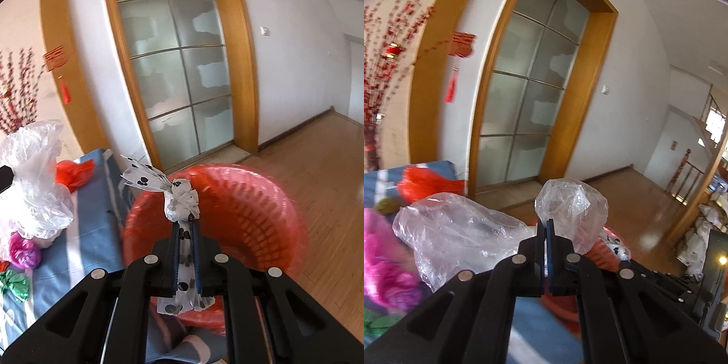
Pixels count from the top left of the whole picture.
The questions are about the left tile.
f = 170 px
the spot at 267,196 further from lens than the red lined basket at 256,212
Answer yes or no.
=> no
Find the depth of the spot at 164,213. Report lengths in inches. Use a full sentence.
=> Relative to the camera, the spot at 164,213 sits at a depth of 13.0 in.
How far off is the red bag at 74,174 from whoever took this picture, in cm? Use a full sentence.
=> The red bag at 74,174 has a depth from the camera of 34.5 cm.
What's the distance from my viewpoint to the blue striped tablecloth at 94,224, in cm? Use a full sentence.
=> From the viewpoint of this photo, the blue striped tablecloth at 94,224 is 26.7 cm away.
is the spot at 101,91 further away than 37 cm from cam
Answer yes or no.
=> yes
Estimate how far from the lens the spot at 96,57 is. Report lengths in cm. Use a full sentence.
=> Looking through the camera, the spot at 96,57 is about 63.3 cm away.
